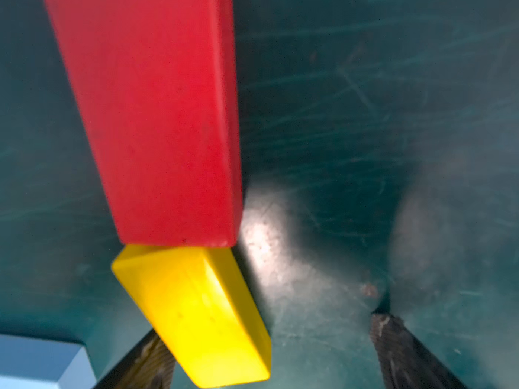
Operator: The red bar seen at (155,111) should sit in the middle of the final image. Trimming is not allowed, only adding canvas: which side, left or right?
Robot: Left.
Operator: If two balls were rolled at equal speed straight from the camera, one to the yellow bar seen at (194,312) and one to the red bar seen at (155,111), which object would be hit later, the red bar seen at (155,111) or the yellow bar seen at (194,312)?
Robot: The yellow bar.
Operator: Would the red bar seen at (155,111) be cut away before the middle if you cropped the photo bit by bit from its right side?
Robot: No.
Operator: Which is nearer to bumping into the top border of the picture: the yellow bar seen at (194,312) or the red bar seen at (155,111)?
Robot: The red bar.
